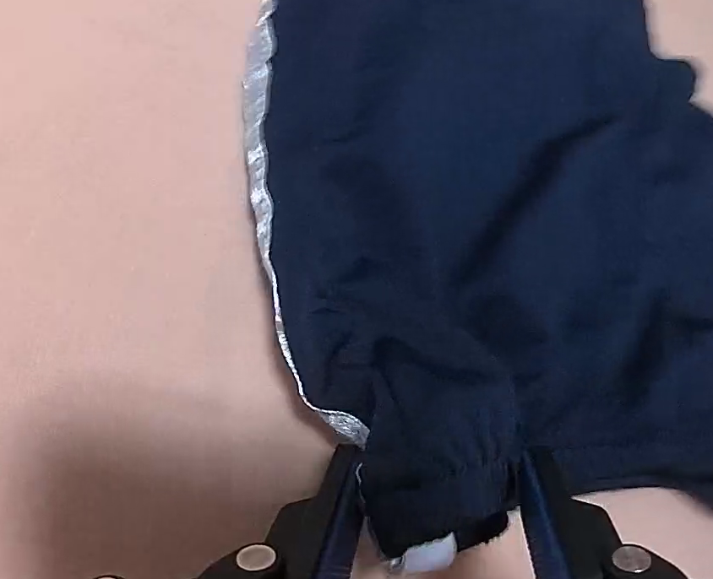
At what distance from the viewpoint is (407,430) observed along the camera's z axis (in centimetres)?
10.8

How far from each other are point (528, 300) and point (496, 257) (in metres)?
0.01

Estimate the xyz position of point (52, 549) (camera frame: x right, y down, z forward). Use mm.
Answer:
(-65, 51, 84)

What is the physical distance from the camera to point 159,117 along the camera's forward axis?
0.12m

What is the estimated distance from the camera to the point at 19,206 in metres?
0.10

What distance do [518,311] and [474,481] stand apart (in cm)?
5.2

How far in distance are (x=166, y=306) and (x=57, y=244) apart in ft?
0.09

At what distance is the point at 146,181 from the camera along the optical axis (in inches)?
4.42

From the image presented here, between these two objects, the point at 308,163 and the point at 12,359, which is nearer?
the point at 12,359

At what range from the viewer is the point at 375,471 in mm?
101

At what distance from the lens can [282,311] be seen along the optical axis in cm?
11.4

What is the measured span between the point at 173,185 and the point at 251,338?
40mm

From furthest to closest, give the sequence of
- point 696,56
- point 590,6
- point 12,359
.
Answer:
point 696,56
point 590,6
point 12,359

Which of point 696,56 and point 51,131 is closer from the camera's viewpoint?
point 51,131

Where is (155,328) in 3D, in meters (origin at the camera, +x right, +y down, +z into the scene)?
(-0.043, 0.008, 0.106)

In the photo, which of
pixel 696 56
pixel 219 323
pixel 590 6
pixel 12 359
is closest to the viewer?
pixel 12 359

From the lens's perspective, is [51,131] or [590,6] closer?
[51,131]

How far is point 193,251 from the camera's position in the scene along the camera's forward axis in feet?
0.37

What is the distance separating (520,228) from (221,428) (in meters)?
0.10

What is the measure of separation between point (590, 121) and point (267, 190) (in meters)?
0.12

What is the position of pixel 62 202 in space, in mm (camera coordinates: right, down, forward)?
(-66, -20, 102)

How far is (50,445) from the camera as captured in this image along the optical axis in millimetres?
90

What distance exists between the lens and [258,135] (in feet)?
0.40
